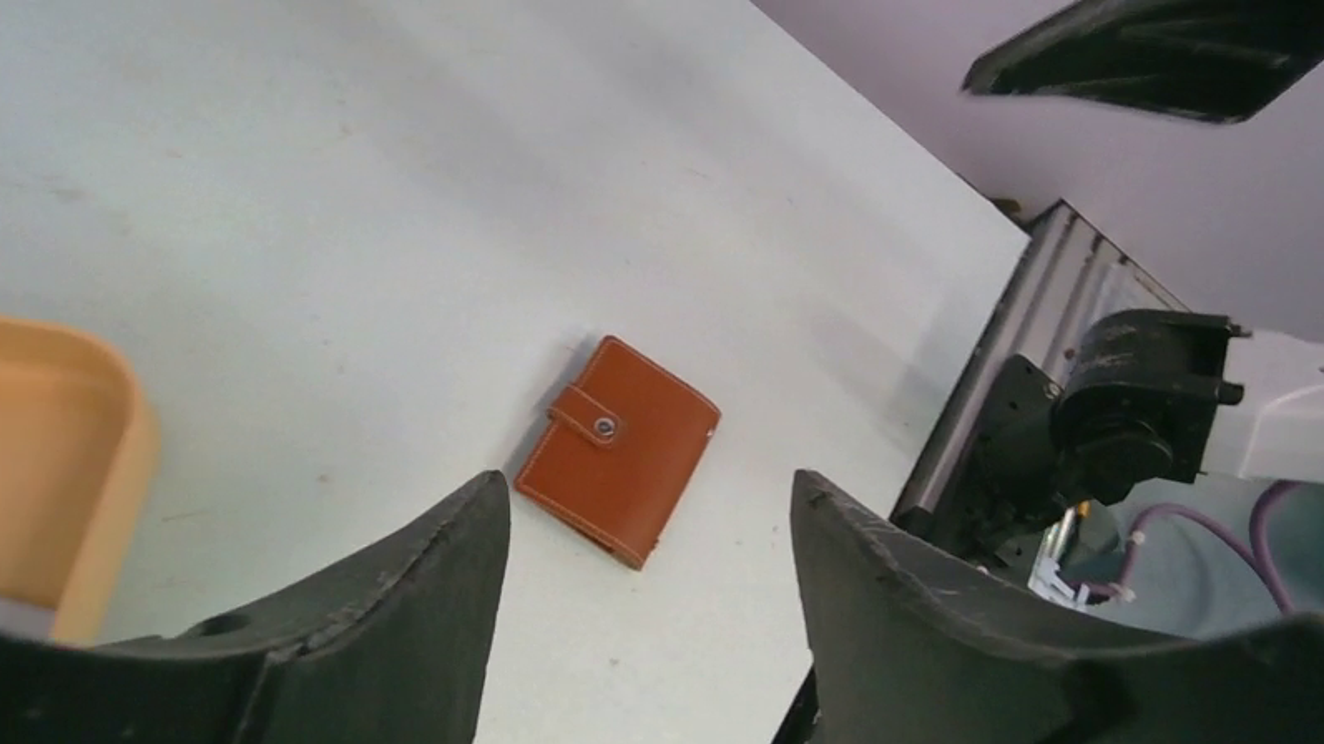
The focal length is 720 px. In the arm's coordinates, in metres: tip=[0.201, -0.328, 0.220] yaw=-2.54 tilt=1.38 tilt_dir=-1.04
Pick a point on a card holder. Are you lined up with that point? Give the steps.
Card holder: at (607, 472)
Where the gripper would land if lowered vertically: (493, 642)
Gap right in the picture ≈ 0.045 m
Gap up in the picture ≈ 0.082 m
Picture right, in the arm's axes = (cos(yaw), sin(yaw)) = (cos(-2.54), sin(-2.54)) = (-0.824, -0.566)
Picture up, in the arm's axes = (-sin(yaw), cos(yaw)) = (0.566, -0.824)
Move = gap right × picture right + gap up × picture up = 0.045 × (-0.824, -0.566) + 0.082 × (0.566, -0.824) = (0.009, -0.093) m
Goal = tip + move = (0.201, -0.328) + (0.009, -0.093) = (0.210, -0.421) m
Distance to move = √(0.009² + (-0.093)²) = 0.093 m
Lined up (within 0.02 m)? 0.093 ≥ 0.02, so no
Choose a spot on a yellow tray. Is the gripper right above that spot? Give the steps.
Yellow tray: at (53, 424)
Where the gripper would land if lowered vertically: (493, 642)
Gap right in the picture ≈ -0.194 m
Gap up in the picture ≈ 0.076 m
Picture right, in the arm's axes = (cos(yaw), sin(yaw)) = (cos(-2.54), sin(-2.54)) = (-0.824, -0.566)
Picture up, in the arm's axes = (-sin(yaw), cos(yaw)) = (0.566, -0.824)
Move = gap right × picture right + gap up × picture up = -0.194 × (-0.824, -0.566) + 0.076 × (0.566, -0.824) = (0.203, 0.047) m
Goal = tip + move = (0.201, -0.328) + (0.203, 0.047) = (0.404, -0.281) m
Distance to move = √(0.203² + 0.047²) = 0.208 m
Lined up (within 0.02 m)? 0.208 ≥ 0.02, so no
